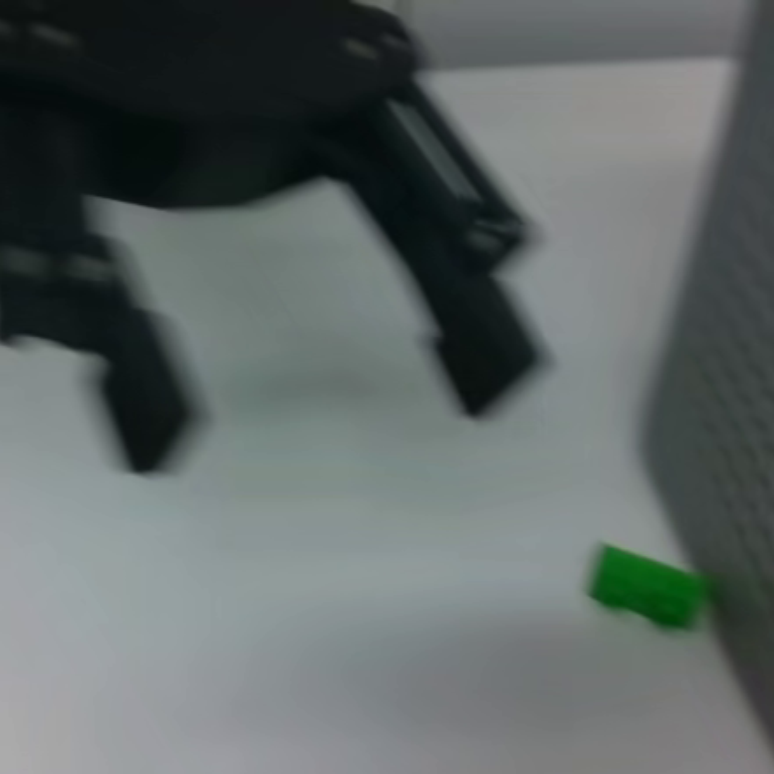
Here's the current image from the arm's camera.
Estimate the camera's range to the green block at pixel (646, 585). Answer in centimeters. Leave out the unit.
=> 31
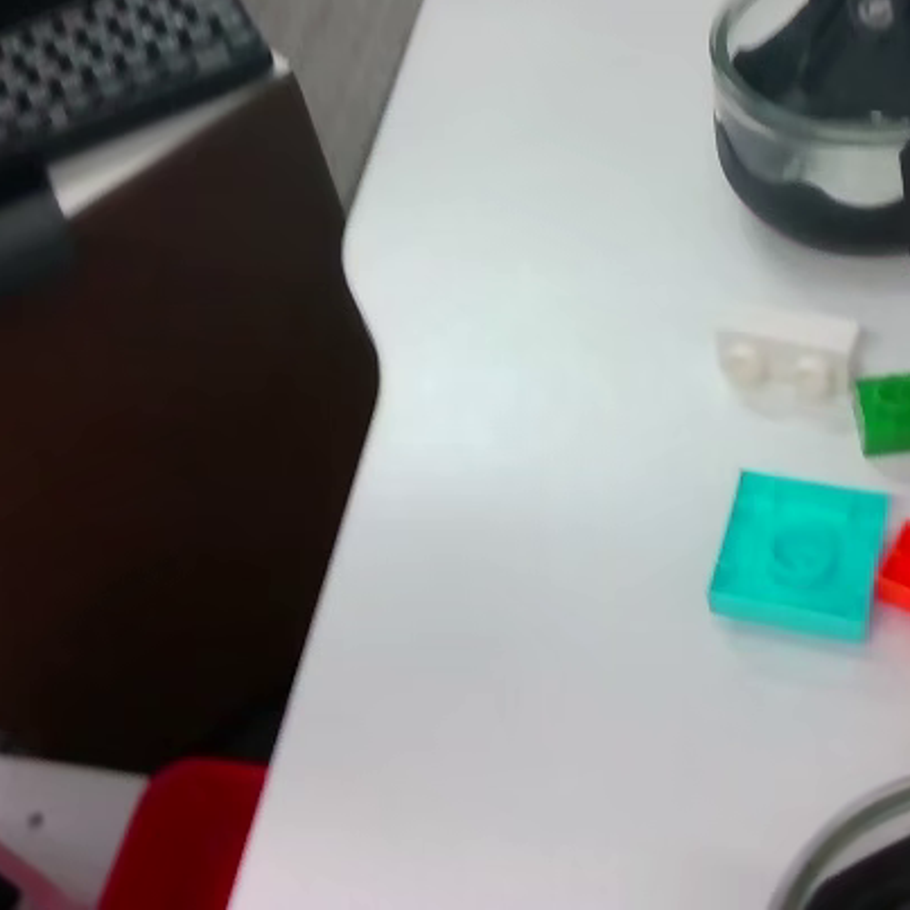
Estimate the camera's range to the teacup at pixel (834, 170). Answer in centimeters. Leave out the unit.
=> 31
